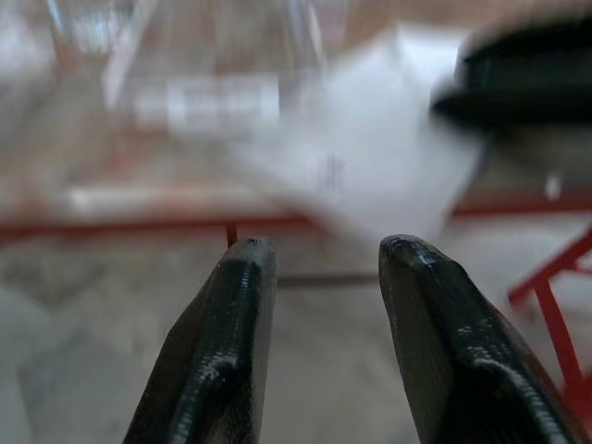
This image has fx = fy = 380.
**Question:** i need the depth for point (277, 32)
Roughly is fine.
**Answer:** approximately 0.26 m

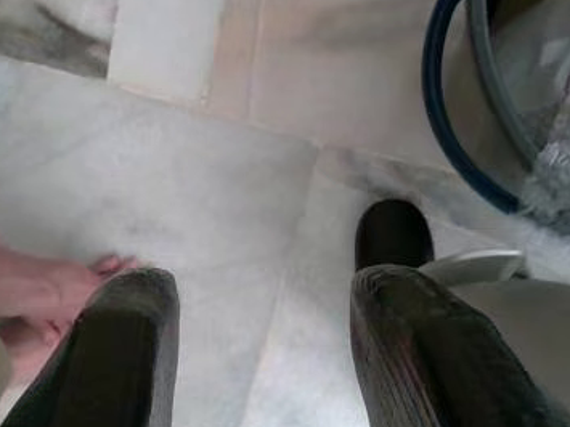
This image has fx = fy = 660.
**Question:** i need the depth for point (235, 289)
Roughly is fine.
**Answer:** approximately 0.62 m

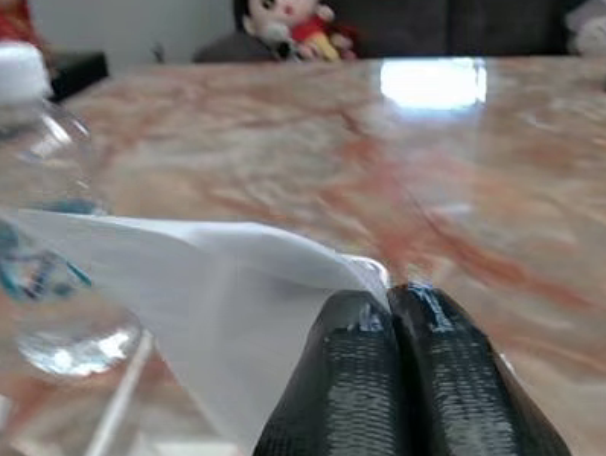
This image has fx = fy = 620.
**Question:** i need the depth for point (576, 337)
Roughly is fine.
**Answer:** approximately 0.27 m

